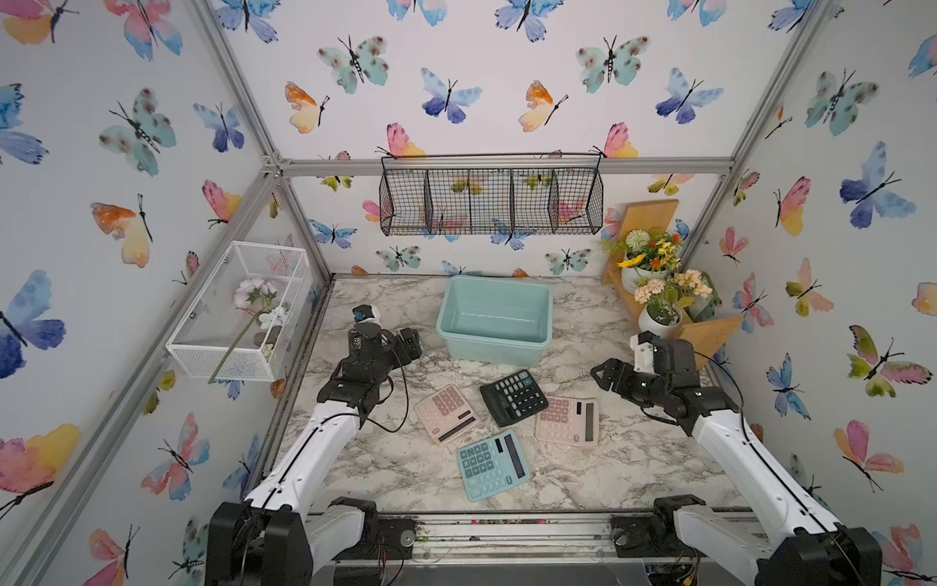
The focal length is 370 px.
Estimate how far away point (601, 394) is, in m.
0.96
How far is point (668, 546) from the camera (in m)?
0.69
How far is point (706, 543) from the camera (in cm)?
57.3
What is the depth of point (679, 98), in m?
0.86
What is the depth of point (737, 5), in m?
0.72
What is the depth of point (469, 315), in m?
1.14
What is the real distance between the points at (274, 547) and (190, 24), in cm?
92.0
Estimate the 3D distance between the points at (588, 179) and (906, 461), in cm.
80.1
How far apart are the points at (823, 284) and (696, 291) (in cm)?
22.0
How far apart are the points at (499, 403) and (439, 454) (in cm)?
18.8
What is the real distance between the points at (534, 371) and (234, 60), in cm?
99.1
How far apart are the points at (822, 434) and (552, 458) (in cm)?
52.3
